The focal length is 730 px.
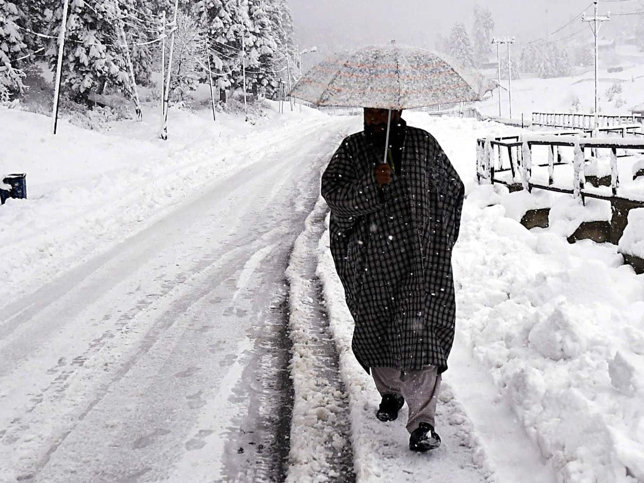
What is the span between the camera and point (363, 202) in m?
4.04

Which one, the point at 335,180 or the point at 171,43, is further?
the point at 171,43

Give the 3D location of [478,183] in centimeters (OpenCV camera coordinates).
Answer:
(359, -133, 1627)

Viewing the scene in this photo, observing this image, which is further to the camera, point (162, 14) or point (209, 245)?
point (162, 14)

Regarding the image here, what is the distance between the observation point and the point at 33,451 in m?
4.09

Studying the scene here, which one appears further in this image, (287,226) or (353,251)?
(287,226)

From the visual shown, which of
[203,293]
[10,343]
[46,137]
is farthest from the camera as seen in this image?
[46,137]

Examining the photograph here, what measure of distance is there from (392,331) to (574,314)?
189cm

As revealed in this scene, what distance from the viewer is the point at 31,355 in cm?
584

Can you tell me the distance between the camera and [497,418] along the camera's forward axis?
420 cm

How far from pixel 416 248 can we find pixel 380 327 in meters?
0.49

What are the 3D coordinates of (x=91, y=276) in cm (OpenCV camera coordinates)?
(-258, 39, 858)

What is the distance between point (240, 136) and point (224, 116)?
1568 cm

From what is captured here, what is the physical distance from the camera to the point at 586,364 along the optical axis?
4380 millimetres

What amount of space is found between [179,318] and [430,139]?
347 cm

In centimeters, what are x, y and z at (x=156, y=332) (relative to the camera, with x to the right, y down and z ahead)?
(-135, 76, 626)

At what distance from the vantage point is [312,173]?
19665 millimetres

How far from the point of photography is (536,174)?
61.4ft

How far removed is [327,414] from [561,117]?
58900 mm

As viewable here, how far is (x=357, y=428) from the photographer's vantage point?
4132 millimetres

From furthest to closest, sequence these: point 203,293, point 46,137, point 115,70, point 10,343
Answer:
1. point 115,70
2. point 46,137
3. point 203,293
4. point 10,343

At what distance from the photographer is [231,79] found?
54.0 metres

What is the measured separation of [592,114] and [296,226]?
4154cm
